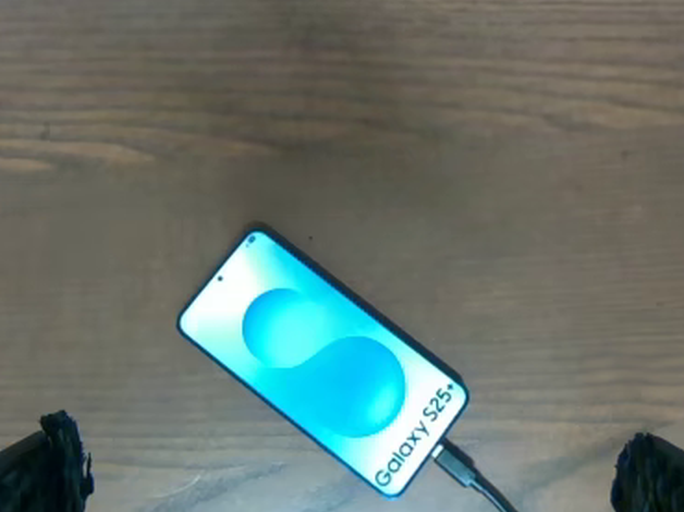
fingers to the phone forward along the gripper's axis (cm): 20.7
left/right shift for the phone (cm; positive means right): -2.1
